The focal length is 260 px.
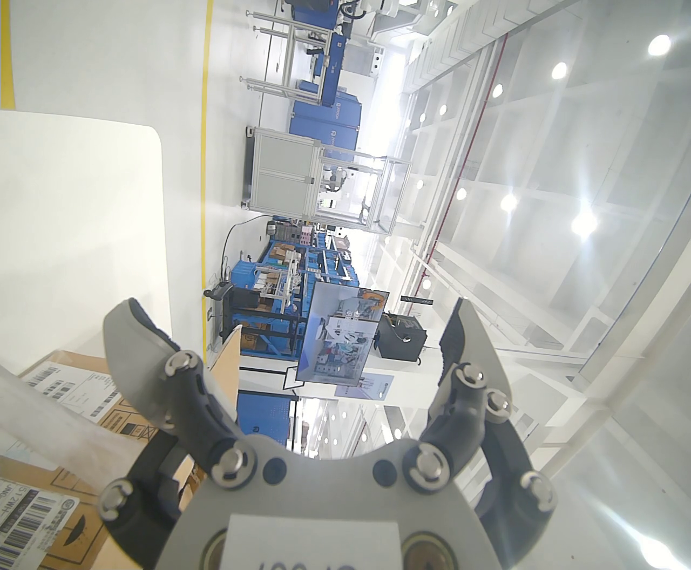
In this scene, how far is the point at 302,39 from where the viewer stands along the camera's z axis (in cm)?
243.3

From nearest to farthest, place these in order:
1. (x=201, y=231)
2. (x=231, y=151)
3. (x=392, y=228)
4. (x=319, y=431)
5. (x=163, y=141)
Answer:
(x=163, y=141) → (x=201, y=231) → (x=231, y=151) → (x=392, y=228) → (x=319, y=431)

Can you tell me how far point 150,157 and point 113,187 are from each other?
3.31 inches

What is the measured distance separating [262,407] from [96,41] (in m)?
3.831

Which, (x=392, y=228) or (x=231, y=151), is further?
(x=392, y=228)

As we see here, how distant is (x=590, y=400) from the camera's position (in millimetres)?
2646

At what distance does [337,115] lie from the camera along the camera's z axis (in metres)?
5.534

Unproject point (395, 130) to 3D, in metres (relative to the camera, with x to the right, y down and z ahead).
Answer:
(1.960, -4.719, 7.547)

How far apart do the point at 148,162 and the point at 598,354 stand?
404.1 centimetres

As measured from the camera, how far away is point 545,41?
3470 millimetres

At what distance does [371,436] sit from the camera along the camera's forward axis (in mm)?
5401

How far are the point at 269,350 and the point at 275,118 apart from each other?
3572mm

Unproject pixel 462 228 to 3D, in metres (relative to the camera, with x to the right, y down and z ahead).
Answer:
(2.861, -1.321, 5.497)

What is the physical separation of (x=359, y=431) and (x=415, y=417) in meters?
1.383

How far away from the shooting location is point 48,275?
236mm

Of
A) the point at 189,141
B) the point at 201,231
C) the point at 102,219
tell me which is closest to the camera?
the point at 102,219

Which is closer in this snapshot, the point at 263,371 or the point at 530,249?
the point at 263,371

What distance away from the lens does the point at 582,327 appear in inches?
117.67

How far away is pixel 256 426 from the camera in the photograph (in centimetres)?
347.6

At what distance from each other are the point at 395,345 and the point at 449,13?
275.74 inches

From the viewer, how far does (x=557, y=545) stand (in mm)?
2433

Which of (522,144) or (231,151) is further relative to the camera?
(522,144)

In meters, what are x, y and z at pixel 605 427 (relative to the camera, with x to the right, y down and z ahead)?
(2.761, 1.387, 2.333)
